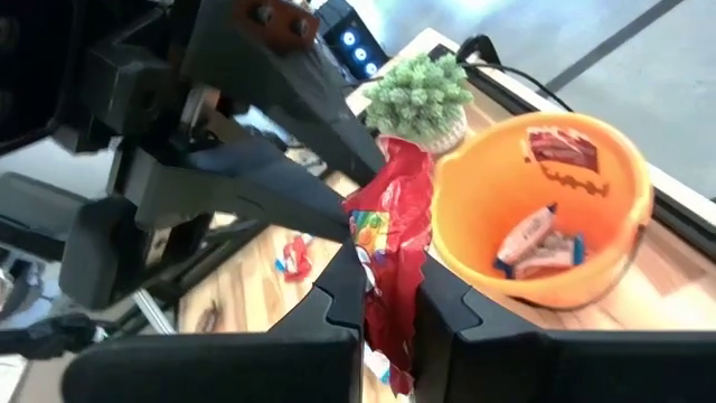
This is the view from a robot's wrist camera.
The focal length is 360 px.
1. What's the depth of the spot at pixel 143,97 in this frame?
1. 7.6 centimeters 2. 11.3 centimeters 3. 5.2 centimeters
2
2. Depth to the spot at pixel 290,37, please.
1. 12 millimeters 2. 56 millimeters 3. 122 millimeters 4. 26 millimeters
3
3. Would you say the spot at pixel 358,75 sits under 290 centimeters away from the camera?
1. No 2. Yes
2
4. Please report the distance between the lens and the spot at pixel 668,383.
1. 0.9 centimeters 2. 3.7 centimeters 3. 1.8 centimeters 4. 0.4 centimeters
2
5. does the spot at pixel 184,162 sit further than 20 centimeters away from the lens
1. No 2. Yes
1
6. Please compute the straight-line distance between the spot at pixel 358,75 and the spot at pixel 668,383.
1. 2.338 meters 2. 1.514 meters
1
